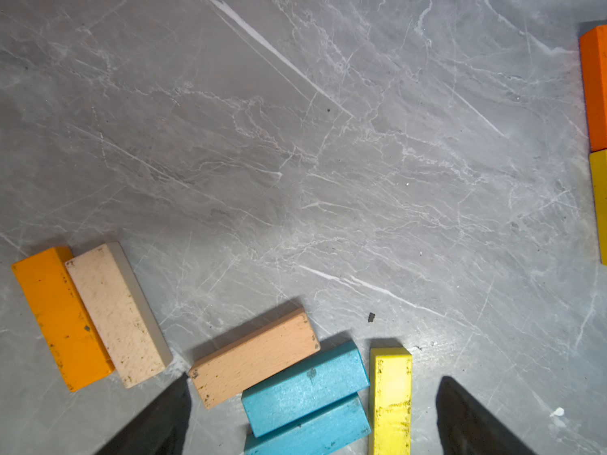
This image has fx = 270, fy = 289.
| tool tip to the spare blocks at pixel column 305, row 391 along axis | 6.5 centimetres. |
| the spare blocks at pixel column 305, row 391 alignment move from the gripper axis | 0.8 centimetres to the left, 9.2 centimetres down. |
